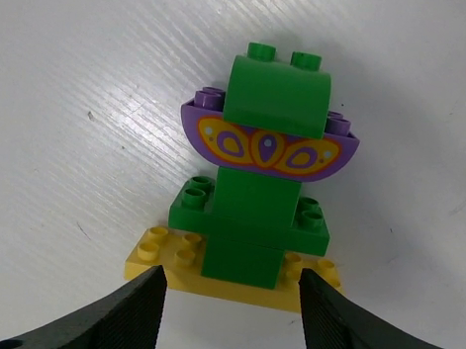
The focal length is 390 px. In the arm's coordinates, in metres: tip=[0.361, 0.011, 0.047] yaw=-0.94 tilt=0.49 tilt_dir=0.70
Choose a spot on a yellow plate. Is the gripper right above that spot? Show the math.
Yellow plate: pixel (164, 254)
Going straight down, the gripper lands at: (232, 263)
Gap right in the picture ≈ -0.031 m
Gap up in the picture ≈ -0.002 m
Picture right, in the arm's axes = (cos(yaw), sin(yaw)) = (cos(-0.94), sin(-0.94)) = (0.590, -0.808)
Picture up, in the arm's axes = (-sin(yaw), cos(yaw)) = (0.808, 0.590)
Move = gap right × picture right + gap up × picture up = -0.031 × (0.590, -0.808) + (-0.002) × (0.808, 0.590) = (-0.020, 0.024) m
Goal = tip + move = (0.361, 0.011) + (-0.020, 0.024) = (0.341, 0.035) m
Length of the move = √((-0.020)² + 0.024²) = 0.031 m
Lined up (within 0.02 m)? 0.031 ≥ 0.02, so no
